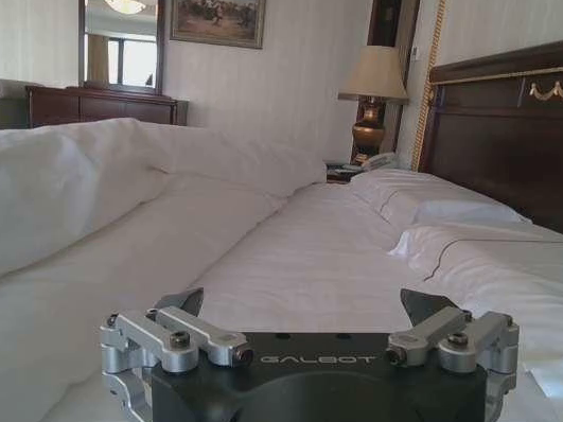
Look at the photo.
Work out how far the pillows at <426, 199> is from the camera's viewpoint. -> 1.33 m
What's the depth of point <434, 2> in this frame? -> 2.26 m
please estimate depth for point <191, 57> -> 3.62 m
